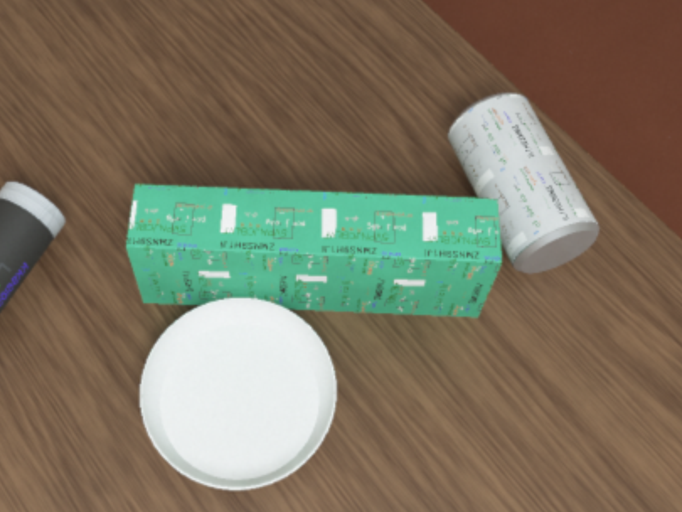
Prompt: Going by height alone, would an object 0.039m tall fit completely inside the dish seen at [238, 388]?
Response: No

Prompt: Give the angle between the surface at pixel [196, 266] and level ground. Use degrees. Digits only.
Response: 90

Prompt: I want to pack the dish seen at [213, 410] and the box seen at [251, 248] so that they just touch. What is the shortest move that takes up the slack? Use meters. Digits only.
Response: 0.004

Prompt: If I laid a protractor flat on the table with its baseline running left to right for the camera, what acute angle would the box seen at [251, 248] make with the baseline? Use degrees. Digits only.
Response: 1

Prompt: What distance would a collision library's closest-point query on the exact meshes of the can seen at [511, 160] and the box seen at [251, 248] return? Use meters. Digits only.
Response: 0.014

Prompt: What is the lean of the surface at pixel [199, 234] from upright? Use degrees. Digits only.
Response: 90

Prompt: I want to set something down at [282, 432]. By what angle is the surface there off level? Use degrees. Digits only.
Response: 0

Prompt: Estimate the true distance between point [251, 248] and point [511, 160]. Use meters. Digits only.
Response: 0.203

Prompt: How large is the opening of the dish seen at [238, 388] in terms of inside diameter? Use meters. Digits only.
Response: 0.128

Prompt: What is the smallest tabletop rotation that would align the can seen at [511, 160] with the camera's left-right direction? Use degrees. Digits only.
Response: 69

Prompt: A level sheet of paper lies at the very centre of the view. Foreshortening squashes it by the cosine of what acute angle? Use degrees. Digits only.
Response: 26

